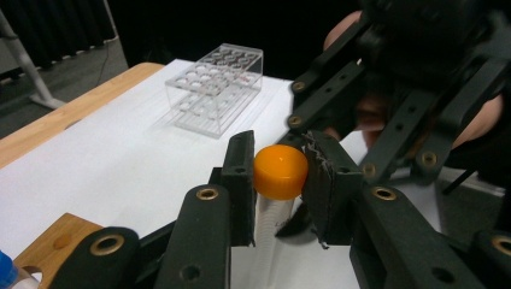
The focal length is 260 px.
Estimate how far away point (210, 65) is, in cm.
40.0
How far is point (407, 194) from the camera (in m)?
0.303
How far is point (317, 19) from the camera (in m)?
0.744
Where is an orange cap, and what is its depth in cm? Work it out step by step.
Pixel: (281, 169)
Endpoints: (281, 145), (281, 199)
Apparent size = 199 - 145 = 54 px
Real size: about 2.0 cm
Distance = focal length * real size / apparent size = 260 * 2.0 / 54 = 9.6 cm
